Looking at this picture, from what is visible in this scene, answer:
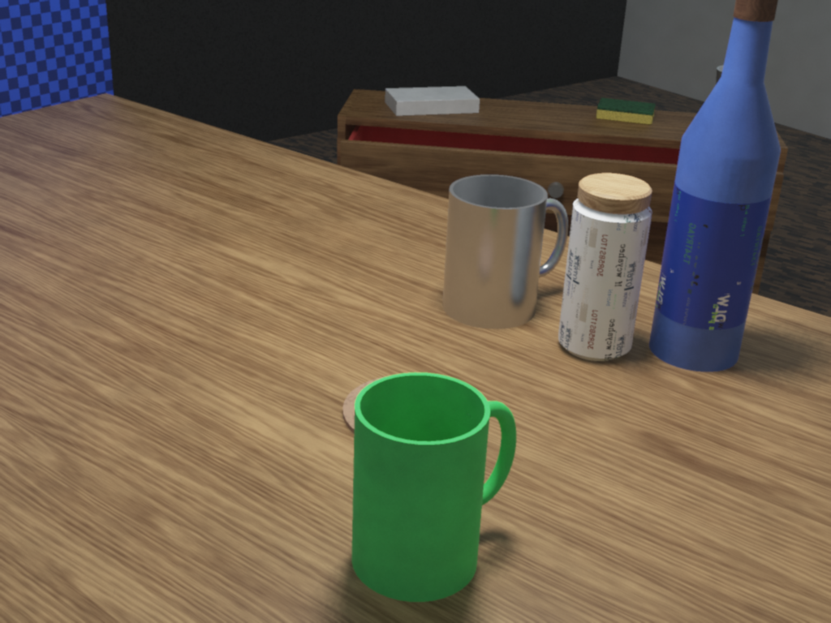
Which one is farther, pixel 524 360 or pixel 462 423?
pixel 524 360

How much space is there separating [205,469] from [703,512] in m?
0.34

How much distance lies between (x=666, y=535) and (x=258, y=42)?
10.400 feet

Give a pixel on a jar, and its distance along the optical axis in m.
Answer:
(604,266), 0.858 m

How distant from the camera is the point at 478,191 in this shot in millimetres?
974

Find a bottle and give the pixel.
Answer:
(720, 207)

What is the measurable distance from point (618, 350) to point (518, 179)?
184mm

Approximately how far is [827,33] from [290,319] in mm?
3619

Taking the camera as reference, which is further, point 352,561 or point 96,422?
point 96,422

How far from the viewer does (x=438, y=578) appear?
24.68 inches

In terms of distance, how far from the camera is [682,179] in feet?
2.78

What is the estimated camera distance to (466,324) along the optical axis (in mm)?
953

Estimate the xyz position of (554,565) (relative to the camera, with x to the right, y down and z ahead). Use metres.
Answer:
(0.087, 0.158, 0.666)

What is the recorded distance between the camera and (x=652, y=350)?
36.22 inches

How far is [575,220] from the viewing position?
0.86m

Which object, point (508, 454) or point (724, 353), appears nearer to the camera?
point (508, 454)

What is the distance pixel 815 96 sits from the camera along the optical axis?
409.8cm

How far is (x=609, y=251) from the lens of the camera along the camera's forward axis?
0.85m

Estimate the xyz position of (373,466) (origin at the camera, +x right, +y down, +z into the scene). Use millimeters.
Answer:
(-23, 87, 601)
